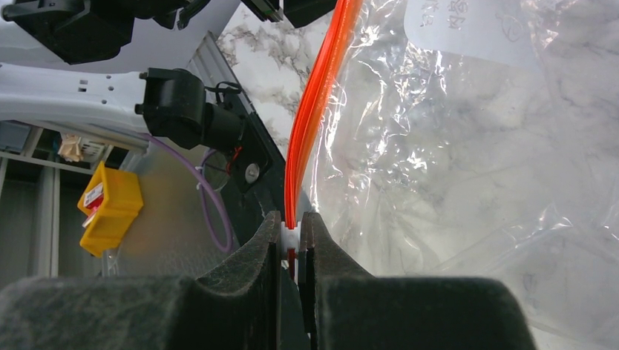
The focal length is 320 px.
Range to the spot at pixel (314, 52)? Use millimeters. roughly 436mm
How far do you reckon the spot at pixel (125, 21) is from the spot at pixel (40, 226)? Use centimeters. roughly 234.8cm
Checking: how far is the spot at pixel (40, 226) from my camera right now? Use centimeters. roughly 198.2cm
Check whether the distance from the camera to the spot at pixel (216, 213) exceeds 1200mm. nope
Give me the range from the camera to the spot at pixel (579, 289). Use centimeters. roughly 21.0cm
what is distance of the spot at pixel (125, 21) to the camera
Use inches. roughly 10.1in
